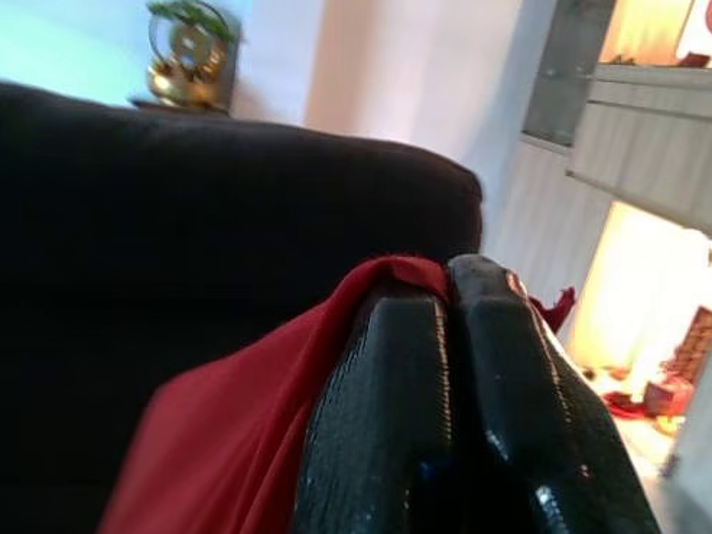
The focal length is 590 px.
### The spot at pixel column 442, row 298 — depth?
Roughly 0.079m.

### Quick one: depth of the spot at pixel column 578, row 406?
Roughly 0.062m.

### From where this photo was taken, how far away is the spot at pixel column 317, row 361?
Roughly 0.083m.

